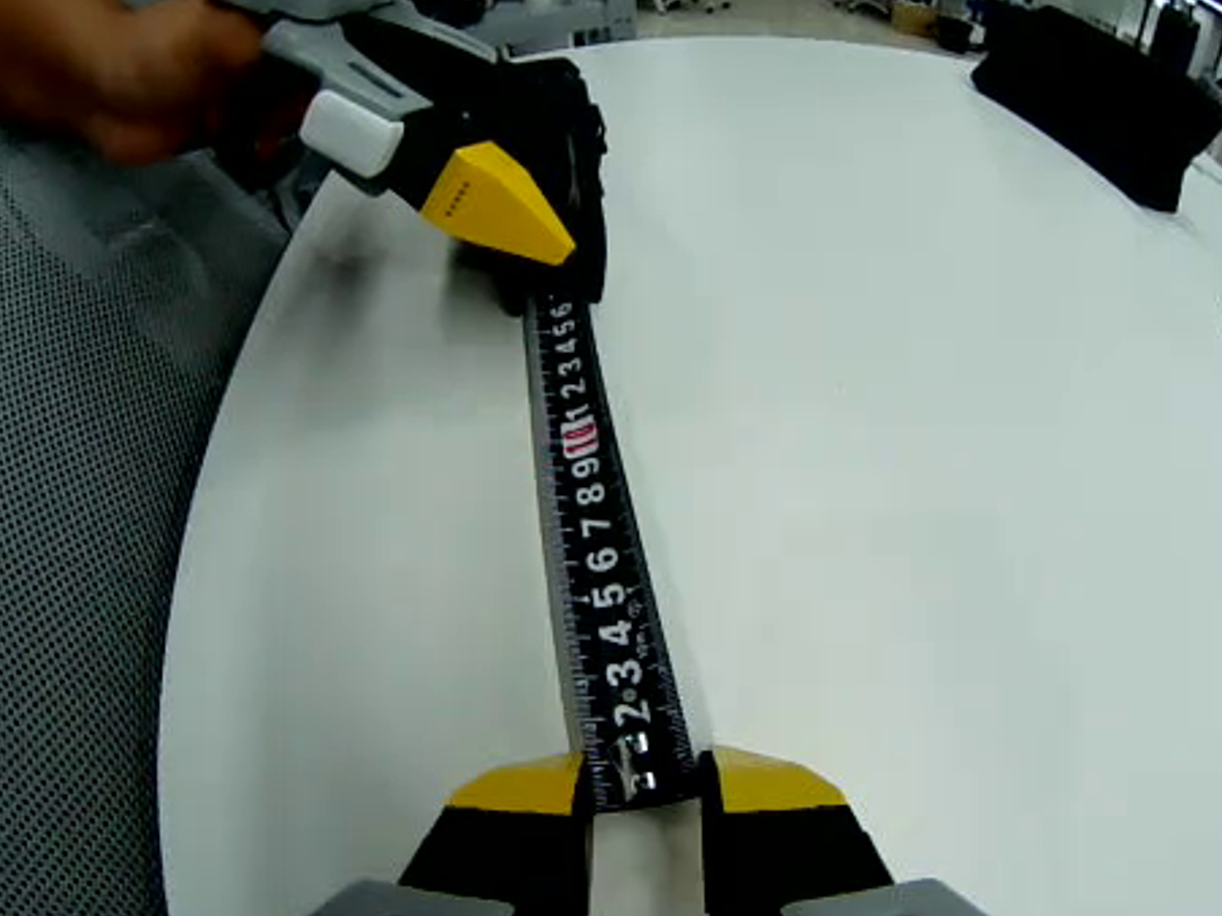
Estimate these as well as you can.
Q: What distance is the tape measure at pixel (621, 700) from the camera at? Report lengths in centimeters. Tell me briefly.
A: The tape measure at pixel (621, 700) sits 12.0 cm from the camera.
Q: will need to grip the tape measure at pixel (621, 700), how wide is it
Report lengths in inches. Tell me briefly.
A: The tape measure at pixel (621, 700) measures 0.9 in across.
